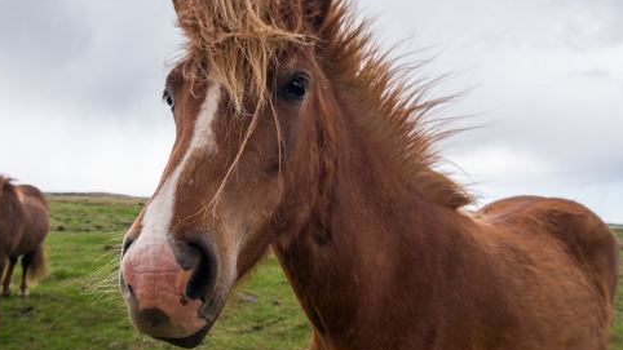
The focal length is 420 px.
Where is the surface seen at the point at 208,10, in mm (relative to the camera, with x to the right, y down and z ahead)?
(-435, -693, 1769)

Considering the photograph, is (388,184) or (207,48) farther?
(388,184)

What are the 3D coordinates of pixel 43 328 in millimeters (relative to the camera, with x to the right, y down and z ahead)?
(-4802, 2750, 7228)

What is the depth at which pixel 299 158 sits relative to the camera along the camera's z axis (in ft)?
5.54

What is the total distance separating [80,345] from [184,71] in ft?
21.5

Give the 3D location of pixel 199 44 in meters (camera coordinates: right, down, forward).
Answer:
(-0.45, -0.53, 1.69)

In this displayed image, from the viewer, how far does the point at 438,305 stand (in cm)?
208

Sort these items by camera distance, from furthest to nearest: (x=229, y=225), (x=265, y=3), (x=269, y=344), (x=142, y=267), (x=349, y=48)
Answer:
(x=269, y=344) > (x=349, y=48) > (x=265, y=3) > (x=229, y=225) > (x=142, y=267)

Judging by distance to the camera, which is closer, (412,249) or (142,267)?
(142,267)

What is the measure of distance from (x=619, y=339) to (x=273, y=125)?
28.5ft

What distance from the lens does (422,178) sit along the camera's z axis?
2.33m

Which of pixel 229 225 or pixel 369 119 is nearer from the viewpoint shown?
pixel 229 225

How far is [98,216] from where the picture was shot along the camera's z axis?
24.5 m

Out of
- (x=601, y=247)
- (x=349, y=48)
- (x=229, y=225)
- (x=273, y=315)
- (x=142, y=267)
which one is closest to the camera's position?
(x=142, y=267)

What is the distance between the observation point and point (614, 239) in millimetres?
4181

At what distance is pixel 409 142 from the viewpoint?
2326mm

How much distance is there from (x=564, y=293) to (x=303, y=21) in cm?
248

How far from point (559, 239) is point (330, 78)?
268cm

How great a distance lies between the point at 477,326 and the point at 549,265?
1.13 m

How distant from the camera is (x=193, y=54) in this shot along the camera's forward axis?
1.73m

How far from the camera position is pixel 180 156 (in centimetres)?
148

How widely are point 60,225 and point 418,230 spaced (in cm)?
2227

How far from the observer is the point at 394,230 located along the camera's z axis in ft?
6.72
